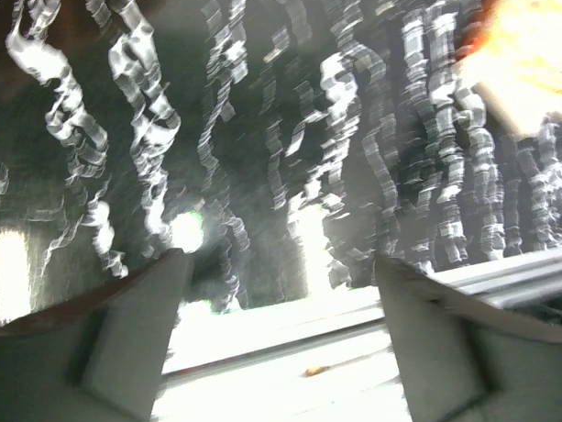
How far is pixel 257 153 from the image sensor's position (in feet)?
0.909

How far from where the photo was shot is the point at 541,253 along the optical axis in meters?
0.425

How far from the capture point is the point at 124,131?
0.238 metres

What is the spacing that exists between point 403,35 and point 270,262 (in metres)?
0.262

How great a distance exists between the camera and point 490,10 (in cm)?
40.0

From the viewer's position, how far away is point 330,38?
1.033ft

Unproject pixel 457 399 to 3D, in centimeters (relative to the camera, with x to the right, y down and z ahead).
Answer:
(4.1, 4.4, 8.2)

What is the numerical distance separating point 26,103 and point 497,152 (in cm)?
44.1

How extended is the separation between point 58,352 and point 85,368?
0.038ft

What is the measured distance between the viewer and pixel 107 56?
9.32 inches

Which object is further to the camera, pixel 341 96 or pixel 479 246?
pixel 479 246

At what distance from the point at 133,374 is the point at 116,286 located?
0.025m

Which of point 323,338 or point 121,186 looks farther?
point 323,338

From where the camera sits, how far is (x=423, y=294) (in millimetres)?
101

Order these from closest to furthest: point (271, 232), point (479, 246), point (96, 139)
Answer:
point (96, 139), point (271, 232), point (479, 246)

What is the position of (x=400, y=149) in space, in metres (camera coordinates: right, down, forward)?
(0.113, -0.059, 0.339)

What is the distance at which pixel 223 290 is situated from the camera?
0.258 metres

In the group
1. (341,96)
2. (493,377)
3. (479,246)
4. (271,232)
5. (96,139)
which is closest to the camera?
(493,377)

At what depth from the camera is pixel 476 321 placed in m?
0.078

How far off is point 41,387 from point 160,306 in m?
0.059

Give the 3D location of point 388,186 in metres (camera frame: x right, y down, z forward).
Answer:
(0.099, -0.022, 0.330)

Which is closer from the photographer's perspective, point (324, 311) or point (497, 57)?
point (324, 311)

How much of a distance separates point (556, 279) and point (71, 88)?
54.4cm
